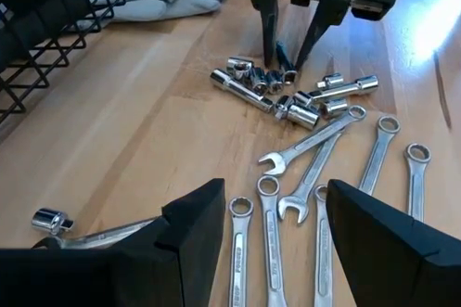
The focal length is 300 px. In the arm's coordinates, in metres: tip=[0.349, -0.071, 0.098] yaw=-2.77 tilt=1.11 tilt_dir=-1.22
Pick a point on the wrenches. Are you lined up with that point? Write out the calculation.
Wrenches: at (313, 159)
Going straight down, the gripper lands at: (253, 290)
Gap right in the image ≈ 0.052 m
Gap up in the image ≈ 0.100 m
Image right, in the arm's axes = (cos(yaw), sin(yaw)) = (cos(-2.77), sin(-2.77)) = (-0.932, -0.363)
Image up, in the arm's axes = (-sin(yaw), cos(yaw)) = (0.363, -0.932)
Move = gap right * image right + gap up * image up = 0.052 * (-0.932, -0.363) + 0.100 * (0.363, -0.932) = (-0.012, -0.112) m
New position = tip + move = (0.349, -0.071) + (-0.012, -0.112) = (0.337, -0.183) m
Length of the move = sqrt((-0.012)^2 + (-0.112)^2) = 0.113 m
Lined up (within 0.02 m)? 0.113 >= 0.02, so no
